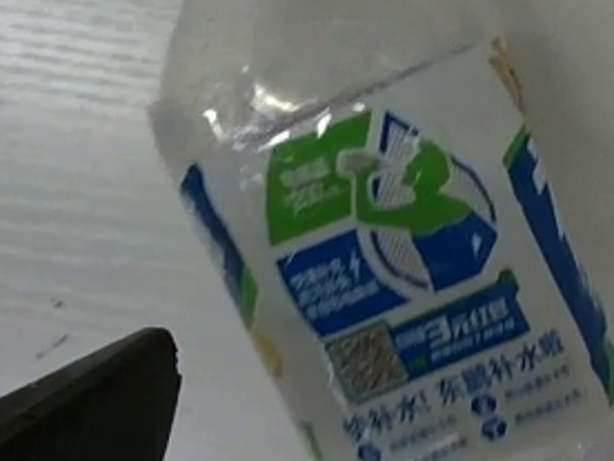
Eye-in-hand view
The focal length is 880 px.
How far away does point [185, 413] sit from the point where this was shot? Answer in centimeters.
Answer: approx. 23cm
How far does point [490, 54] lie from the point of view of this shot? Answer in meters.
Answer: approx. 0.15m
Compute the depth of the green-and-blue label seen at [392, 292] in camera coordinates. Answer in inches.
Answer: approx. 6in
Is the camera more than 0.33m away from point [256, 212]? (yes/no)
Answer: no
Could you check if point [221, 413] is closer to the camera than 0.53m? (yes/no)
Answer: yes
